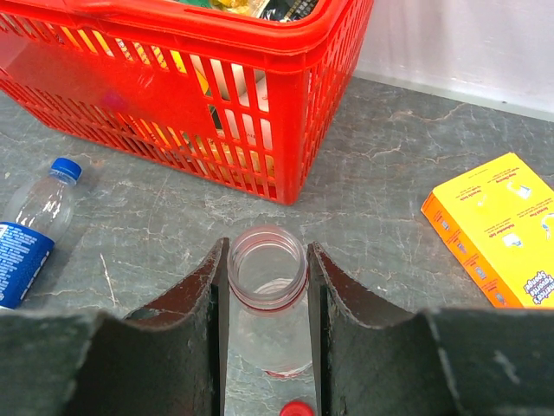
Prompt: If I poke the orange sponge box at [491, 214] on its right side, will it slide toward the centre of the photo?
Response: yes

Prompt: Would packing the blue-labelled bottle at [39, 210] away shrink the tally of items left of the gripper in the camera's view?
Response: yes

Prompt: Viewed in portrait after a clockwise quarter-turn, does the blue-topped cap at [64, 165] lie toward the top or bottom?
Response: top

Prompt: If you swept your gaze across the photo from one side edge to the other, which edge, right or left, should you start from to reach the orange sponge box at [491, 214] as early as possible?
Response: right

